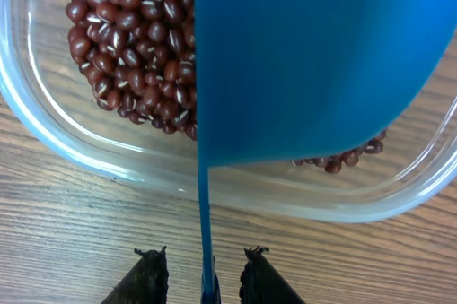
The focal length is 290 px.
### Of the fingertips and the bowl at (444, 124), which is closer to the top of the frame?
the bowl at (444, 124)

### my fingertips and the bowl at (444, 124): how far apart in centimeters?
17.1 cm

